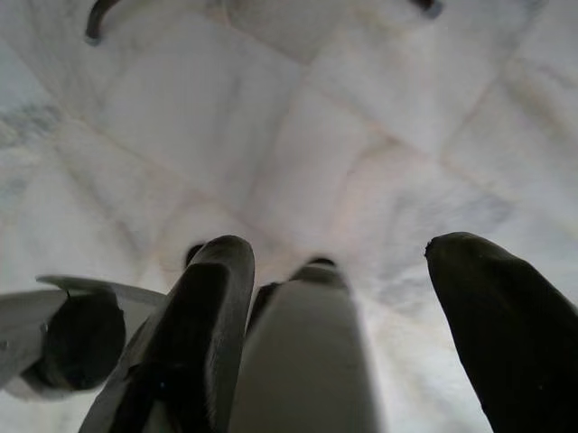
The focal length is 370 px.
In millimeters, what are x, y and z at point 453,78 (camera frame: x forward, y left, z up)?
(621, -276, 228)

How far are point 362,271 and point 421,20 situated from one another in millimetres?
443

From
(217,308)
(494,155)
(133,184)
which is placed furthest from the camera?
(133,184)

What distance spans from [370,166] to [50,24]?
68.6 cm

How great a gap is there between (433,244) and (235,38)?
2.190 feet

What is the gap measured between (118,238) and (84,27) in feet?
1.372

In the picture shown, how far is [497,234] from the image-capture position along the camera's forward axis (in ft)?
2.001

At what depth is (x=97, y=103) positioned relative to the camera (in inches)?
27.80

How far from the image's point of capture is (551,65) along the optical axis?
603 mm

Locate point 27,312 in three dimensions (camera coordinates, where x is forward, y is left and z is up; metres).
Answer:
(0.288, 0.209, -0.080)

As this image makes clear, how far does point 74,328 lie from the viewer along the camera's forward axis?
0.324 m

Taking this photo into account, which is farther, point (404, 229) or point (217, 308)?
point (404, 229)

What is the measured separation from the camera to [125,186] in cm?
69.7

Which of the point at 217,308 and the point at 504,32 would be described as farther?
the point at 504,32

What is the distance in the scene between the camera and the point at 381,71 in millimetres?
636

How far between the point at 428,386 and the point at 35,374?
0.573 metres

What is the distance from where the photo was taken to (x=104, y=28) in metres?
0.703

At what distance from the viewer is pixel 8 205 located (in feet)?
2.433

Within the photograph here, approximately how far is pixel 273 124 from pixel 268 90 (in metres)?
0.061

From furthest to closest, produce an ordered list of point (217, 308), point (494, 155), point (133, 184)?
point (133, 184)
point (494, 155)
point (217, 308)

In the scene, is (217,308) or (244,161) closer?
(217,308)

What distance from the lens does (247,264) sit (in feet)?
0.327

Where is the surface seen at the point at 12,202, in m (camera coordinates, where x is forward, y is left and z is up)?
(0.740, 0.568, 0.019)
